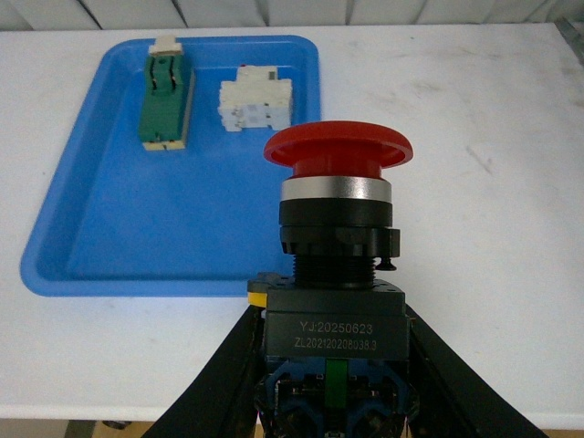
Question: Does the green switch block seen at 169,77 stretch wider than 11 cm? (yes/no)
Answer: no

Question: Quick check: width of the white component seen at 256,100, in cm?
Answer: Around 7.7 cm across.

